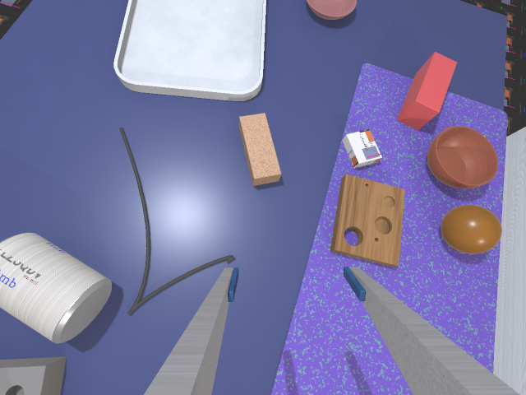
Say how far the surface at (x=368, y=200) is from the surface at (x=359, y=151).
0.076 m

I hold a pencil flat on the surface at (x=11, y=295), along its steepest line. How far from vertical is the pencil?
70 degrees

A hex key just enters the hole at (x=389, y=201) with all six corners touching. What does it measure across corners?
0.017 m

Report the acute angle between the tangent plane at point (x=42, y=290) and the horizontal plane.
8 degrees

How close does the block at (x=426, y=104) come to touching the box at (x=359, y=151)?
0.067 m

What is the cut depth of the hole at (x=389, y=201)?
0.004 m

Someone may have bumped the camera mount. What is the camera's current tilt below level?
72 degrees

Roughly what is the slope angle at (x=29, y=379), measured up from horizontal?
0 degrees

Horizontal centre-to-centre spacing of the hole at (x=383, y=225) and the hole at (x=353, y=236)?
0.047 m

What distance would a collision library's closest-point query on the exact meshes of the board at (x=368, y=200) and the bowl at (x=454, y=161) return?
0.052 m

